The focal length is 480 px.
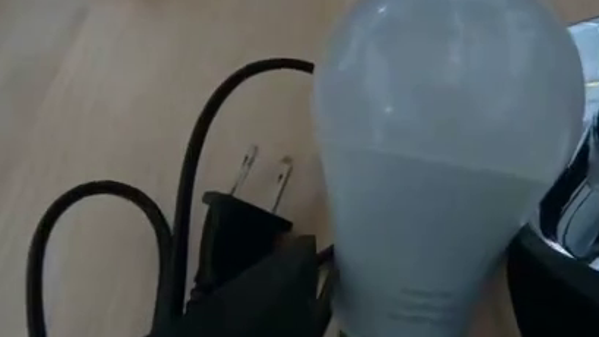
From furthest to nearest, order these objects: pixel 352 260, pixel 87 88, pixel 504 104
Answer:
pixel 87 88, pixel 352 260, pixel 504 104

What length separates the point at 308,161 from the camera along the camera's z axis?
0.548 feet

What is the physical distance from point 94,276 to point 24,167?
6.3 cm

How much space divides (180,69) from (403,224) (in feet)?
0.45

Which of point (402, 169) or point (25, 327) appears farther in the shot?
point (25, 327)

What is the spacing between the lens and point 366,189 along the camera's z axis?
0.10 metres

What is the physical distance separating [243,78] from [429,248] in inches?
4.55

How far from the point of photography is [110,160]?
189 millimetres

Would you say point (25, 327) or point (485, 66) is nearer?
point (485, 66)

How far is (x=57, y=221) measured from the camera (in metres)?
0.18

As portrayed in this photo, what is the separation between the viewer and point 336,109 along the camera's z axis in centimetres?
9.8

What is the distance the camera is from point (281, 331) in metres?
0.08

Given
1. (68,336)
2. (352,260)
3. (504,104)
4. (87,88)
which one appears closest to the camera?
(504,104)

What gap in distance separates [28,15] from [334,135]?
22.2cm

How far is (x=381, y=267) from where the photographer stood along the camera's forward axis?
105mm

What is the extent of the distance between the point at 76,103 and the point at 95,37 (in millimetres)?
39

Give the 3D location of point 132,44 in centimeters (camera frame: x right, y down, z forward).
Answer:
(-7.2, -5.5, 22.2)

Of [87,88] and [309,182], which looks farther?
[87,88]

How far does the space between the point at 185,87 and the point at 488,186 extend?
5.55 inches

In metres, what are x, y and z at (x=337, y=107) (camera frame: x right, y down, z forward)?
(0.008, -0.012, 0.098)

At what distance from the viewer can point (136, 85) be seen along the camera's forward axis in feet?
0.68

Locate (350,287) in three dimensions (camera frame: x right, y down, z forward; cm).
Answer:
(1.2, 2.8, 11.2)

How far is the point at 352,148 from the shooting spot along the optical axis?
0.10 metres
